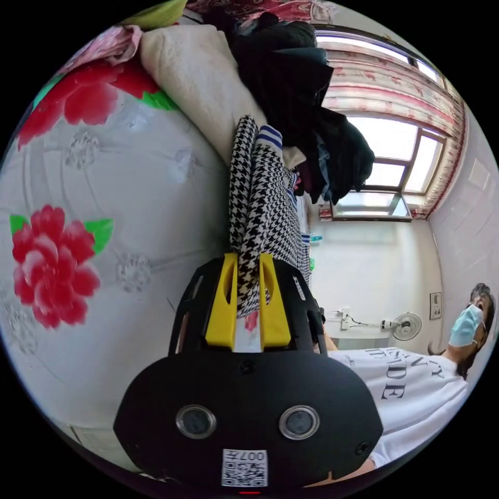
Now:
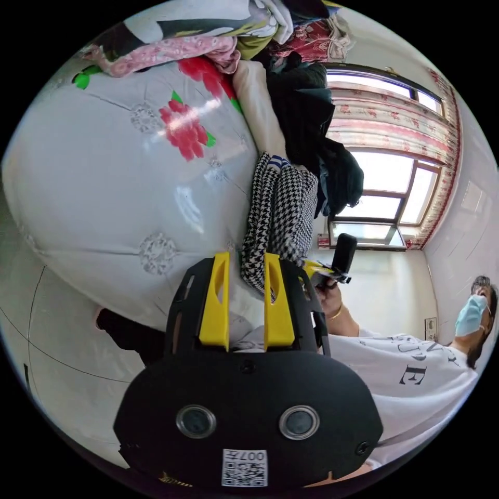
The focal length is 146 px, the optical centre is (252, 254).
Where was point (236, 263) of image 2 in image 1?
hidden
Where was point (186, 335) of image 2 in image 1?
on the gripper
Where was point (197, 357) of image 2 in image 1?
on the gripper
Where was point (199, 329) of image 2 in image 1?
on the gripper
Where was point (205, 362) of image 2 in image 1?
on the gripper
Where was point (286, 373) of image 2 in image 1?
on the gripper
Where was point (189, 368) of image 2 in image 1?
on the gripper
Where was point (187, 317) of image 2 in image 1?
on the gripper
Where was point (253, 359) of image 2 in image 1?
on the gripper
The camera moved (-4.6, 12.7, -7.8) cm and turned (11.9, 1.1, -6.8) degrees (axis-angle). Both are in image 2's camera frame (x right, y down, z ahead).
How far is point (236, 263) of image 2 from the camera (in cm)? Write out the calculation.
In image 1: hidden, so can't triangulate
Depth ≈ 20.9 cm
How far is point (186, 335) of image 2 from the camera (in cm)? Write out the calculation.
In image 1: it moves with the camera, so can't triangulate
Depth ≈ 6.0 cm
